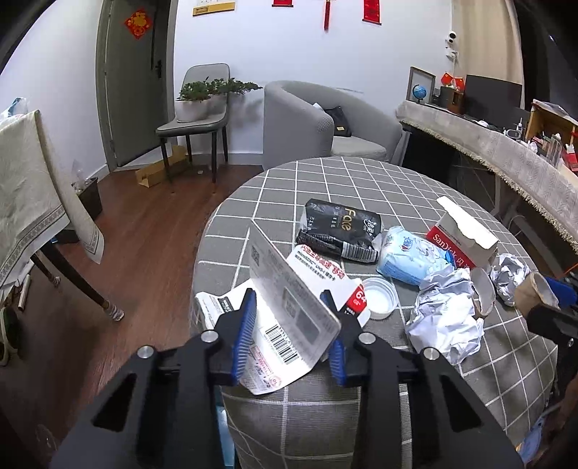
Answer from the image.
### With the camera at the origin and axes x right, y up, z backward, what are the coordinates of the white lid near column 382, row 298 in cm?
(6.8, -4.3, -14.5)

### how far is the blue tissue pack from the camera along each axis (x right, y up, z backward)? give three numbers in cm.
(9.5, -1.5, -15.5)

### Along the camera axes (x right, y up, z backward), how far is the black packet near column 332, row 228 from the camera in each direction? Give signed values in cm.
(3.8, 0.9, -18.4)

